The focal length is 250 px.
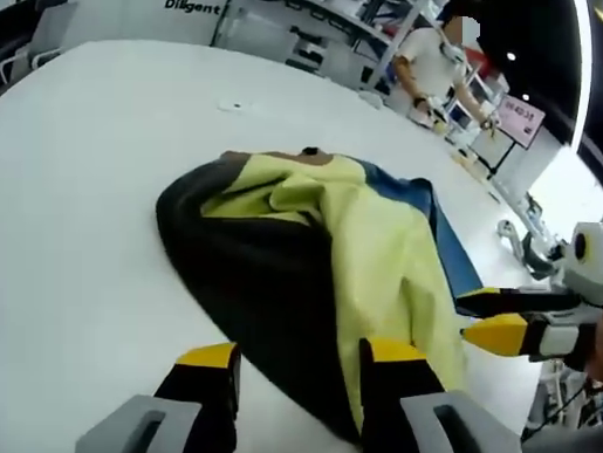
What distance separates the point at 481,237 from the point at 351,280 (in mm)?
485

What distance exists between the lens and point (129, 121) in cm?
21.2

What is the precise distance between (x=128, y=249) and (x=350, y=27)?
116.91 inches

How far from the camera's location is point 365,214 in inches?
6.54

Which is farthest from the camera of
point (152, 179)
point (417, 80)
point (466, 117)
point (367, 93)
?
point (466, 117)

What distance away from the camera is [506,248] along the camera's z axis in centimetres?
51.2

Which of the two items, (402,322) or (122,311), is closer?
(122,311)

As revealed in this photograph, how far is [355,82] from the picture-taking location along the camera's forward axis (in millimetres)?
2065

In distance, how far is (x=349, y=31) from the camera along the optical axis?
2202 millimetres

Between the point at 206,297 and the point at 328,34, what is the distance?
9.942ft

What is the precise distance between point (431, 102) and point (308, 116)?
1.060m

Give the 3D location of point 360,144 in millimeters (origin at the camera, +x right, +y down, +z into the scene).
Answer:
(109, -152, 437)

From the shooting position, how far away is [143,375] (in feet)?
0.284

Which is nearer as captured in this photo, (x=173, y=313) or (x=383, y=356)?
(x=383, y=356)

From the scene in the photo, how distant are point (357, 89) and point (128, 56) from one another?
2.169 metres

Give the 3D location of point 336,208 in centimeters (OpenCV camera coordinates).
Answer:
(2.2, -1.1, 15.4)

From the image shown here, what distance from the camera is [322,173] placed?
0.679ft

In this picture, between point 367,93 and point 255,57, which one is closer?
point 255,57

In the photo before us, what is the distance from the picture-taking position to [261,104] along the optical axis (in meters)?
0.379

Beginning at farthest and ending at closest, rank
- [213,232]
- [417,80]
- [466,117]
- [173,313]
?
[466,117] → [417,80] → [213,232] → [173,313]

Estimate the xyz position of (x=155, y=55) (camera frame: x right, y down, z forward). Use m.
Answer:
(-0.353, -0.423, 0.421)

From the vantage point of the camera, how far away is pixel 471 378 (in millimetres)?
165

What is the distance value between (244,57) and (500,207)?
1273mm
